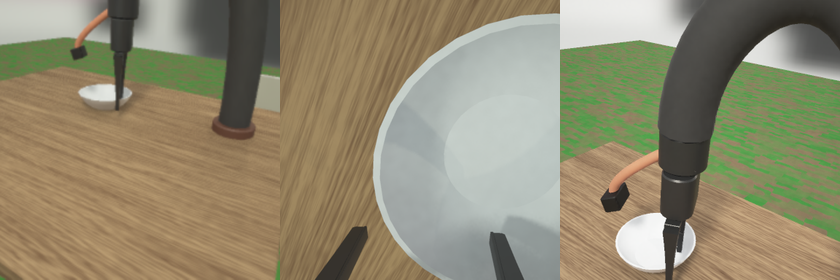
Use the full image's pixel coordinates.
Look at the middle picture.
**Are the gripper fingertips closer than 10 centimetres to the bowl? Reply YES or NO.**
YES

